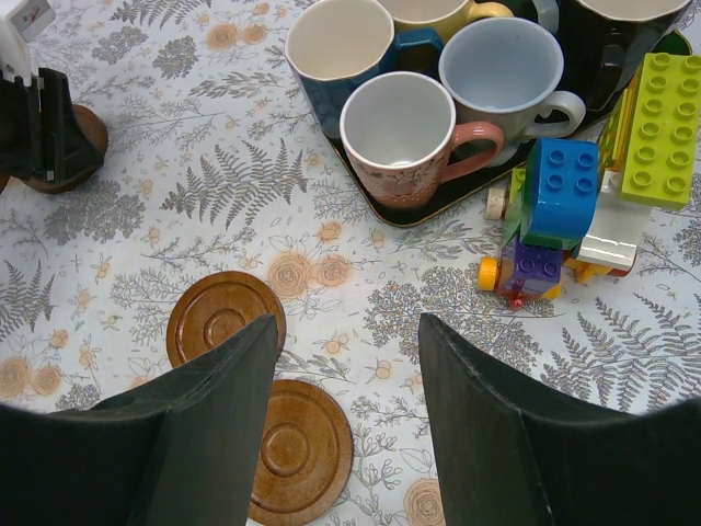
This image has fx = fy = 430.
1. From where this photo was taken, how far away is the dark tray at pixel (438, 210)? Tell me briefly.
The z-distance from the camera to the dark tray at pixel (438, 210) is 36.2 cm.
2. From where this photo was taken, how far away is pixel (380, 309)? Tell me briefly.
The z-distance from the camera to pixel (380, 309) is 37.0 cm.
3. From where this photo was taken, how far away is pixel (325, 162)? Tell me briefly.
The z-distance from the camera to pixel (325, 162) is 42.4 cm.
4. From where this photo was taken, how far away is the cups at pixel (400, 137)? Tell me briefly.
The z-distance from the camera to the cups at pixel (400, 137) is 34.3 cm.
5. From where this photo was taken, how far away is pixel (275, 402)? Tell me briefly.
The z-distance from the camera to pixel (275, 402) is 35.4 cm.
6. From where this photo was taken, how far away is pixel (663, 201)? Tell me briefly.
The z-distance from the camera to pixel (663, 201) is 22.5 cm.
